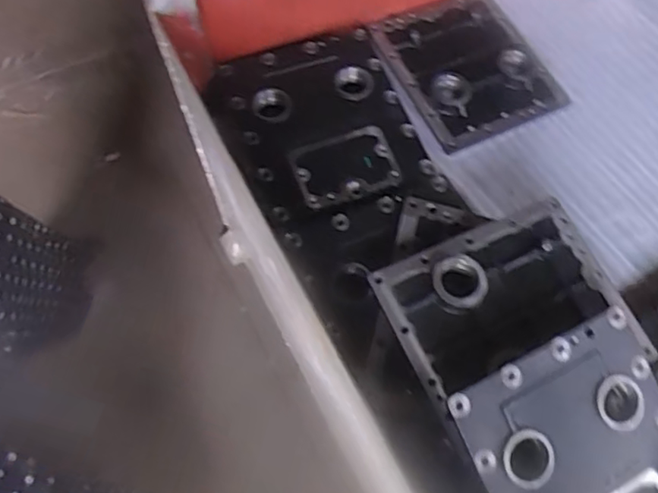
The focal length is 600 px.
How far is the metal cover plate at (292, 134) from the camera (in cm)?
77.0
